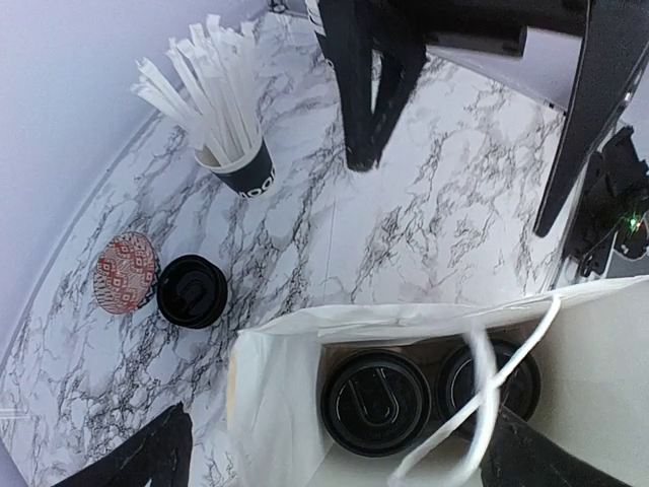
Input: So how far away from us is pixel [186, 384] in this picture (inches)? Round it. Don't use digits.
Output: sixteen inches
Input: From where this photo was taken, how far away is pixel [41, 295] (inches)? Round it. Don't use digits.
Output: nineteen inches
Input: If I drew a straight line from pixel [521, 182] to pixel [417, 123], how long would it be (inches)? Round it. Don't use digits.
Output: seven inches
